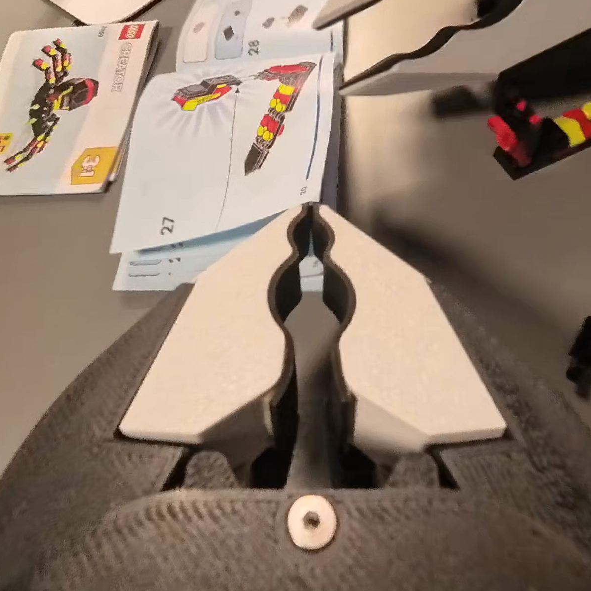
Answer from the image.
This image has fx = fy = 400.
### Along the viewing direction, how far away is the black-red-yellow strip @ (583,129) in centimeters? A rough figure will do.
16 centimeters.

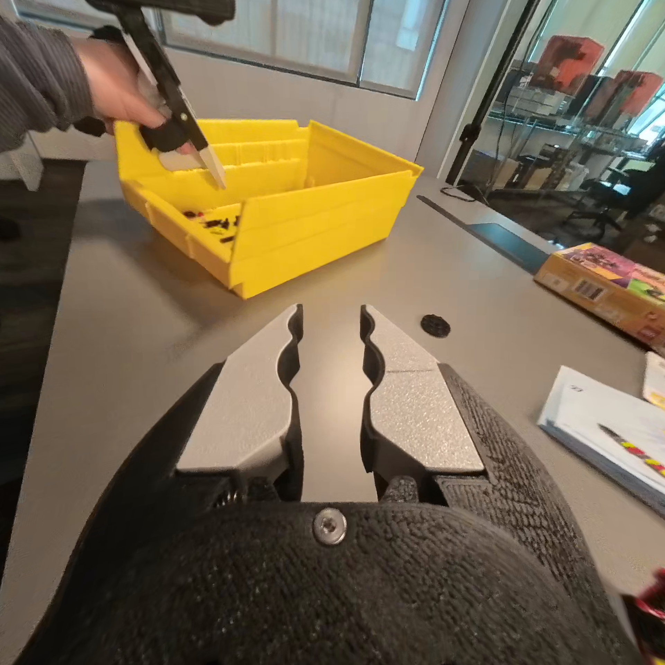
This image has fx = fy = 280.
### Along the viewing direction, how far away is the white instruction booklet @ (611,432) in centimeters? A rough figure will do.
23 centimeters.

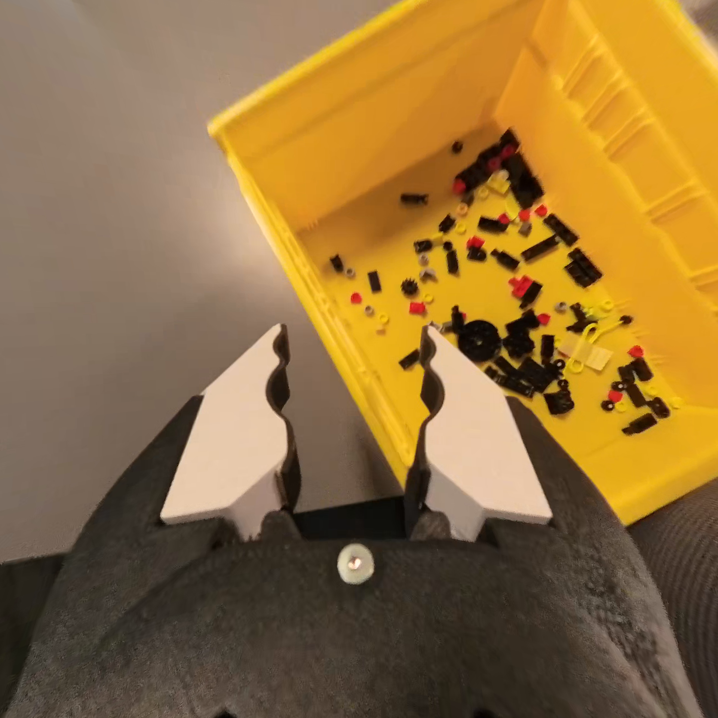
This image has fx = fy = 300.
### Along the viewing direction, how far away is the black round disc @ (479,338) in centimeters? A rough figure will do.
23 centimeters.

